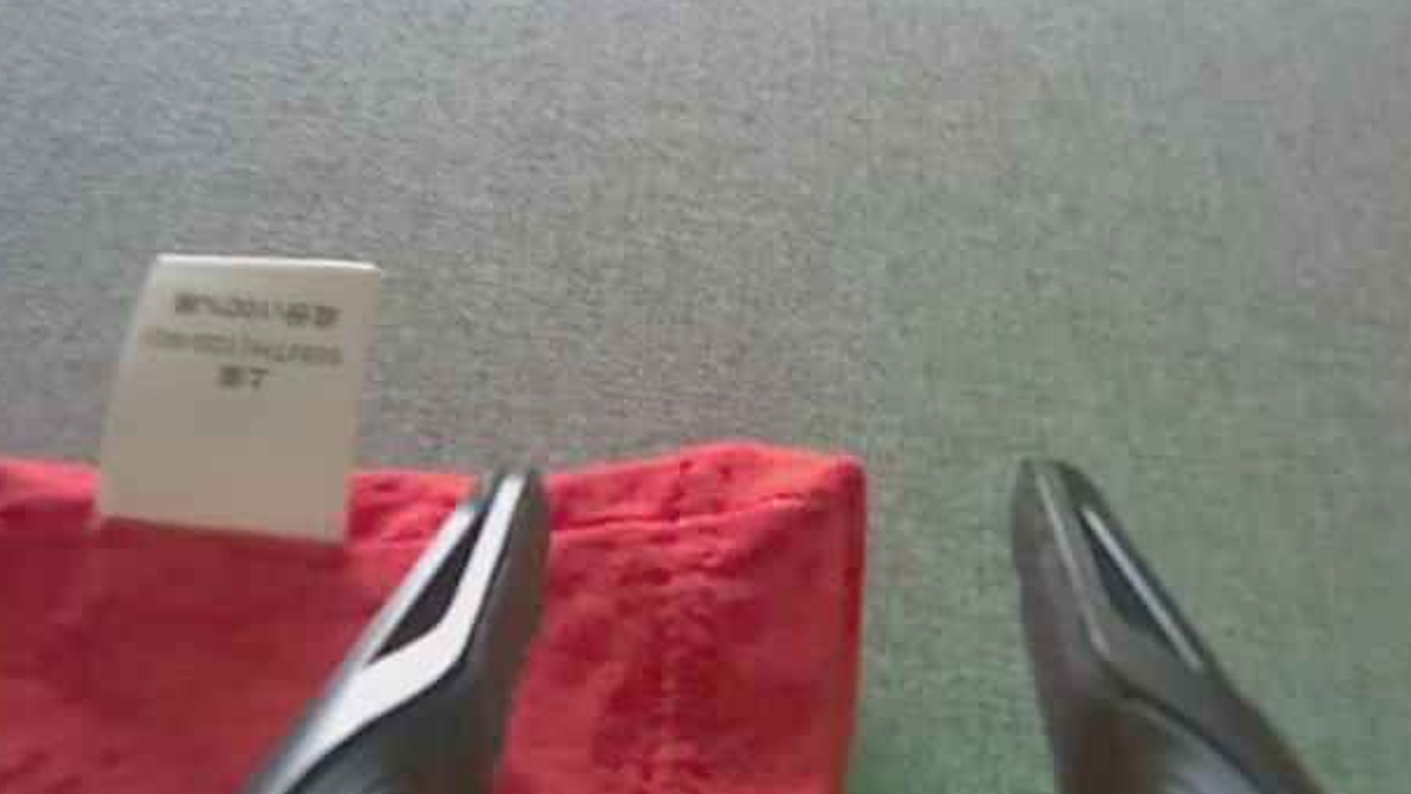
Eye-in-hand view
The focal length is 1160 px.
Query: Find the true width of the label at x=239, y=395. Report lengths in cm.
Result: 2.8
